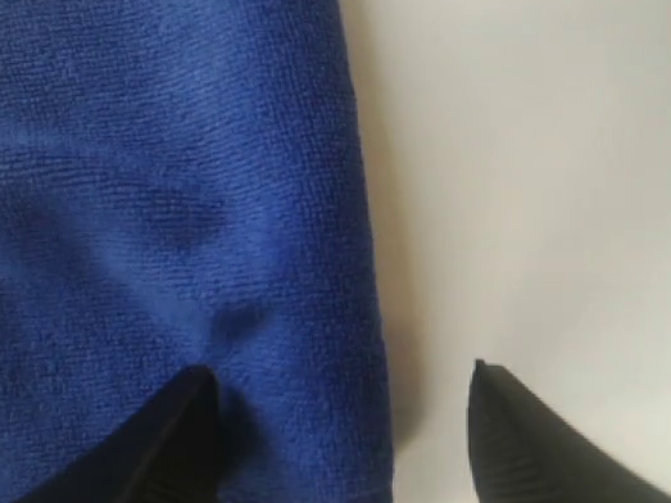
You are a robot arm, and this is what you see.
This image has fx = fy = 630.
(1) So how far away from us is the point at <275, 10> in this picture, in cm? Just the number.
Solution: 11.5
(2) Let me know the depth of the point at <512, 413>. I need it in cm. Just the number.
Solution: 9.5
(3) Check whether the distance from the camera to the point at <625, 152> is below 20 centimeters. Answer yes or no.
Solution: yes
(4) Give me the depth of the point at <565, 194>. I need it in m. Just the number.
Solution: 0.144
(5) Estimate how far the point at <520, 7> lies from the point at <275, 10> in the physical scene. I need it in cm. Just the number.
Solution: 6.2
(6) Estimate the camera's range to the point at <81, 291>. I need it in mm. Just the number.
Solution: 123
